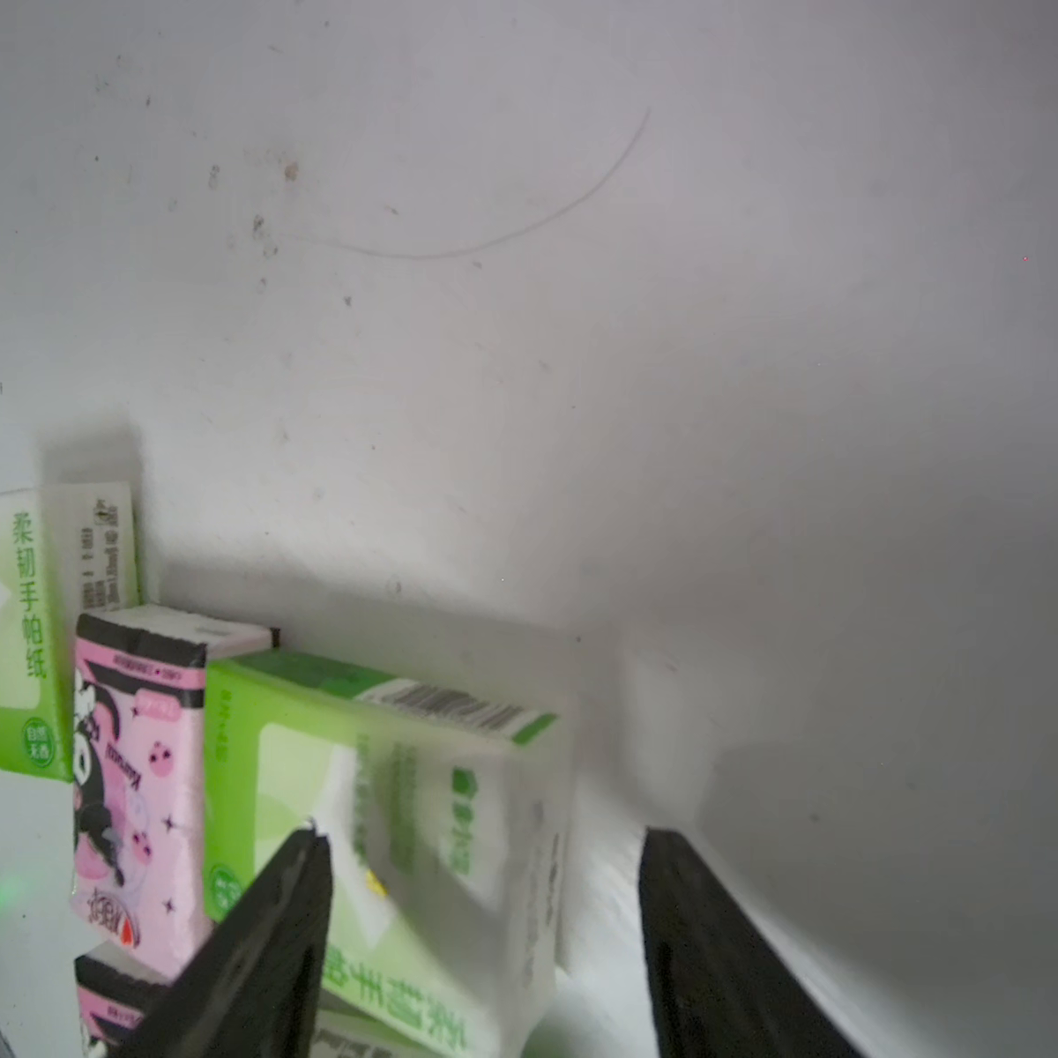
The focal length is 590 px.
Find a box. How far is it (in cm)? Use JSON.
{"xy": [36, 548], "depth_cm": 14.9}
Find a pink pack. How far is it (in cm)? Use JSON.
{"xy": [147, 648], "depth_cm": 13.1}
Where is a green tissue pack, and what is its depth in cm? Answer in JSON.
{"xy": [429, 777], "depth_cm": 9.6}
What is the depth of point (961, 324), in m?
0.084
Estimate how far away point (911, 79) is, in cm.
8.5
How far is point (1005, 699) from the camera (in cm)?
8.4
